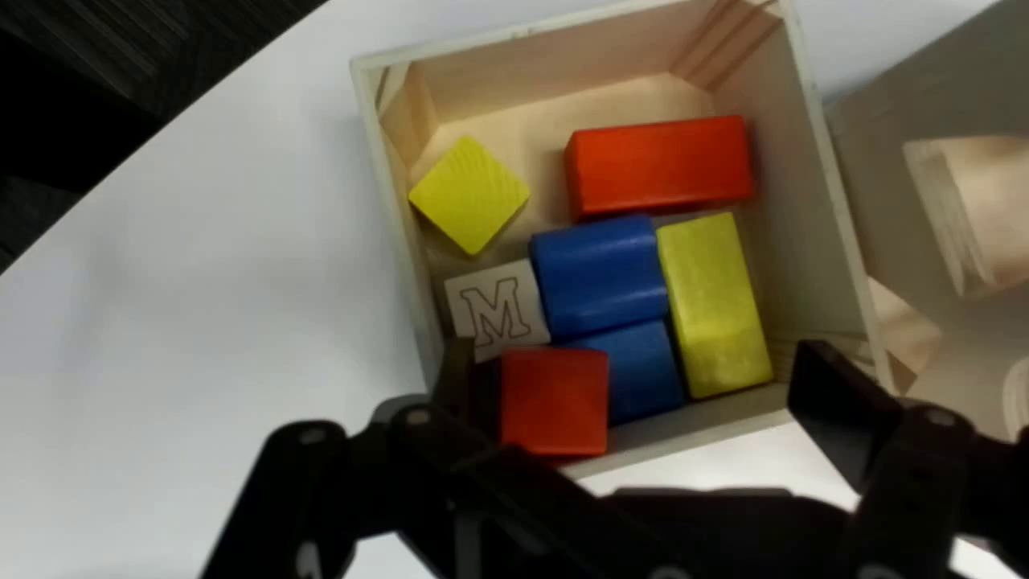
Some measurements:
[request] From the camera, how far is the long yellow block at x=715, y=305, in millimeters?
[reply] 201 mm
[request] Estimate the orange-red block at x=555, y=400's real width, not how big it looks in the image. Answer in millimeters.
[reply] 30 mm
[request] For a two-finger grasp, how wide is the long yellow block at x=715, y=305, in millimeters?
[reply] 29 mm
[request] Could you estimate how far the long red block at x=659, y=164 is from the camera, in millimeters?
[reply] 201 mm
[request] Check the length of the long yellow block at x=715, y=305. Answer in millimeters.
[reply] 59 mm
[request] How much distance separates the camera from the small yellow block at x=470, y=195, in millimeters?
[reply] 199 mm
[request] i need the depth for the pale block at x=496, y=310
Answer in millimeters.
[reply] 197 mm
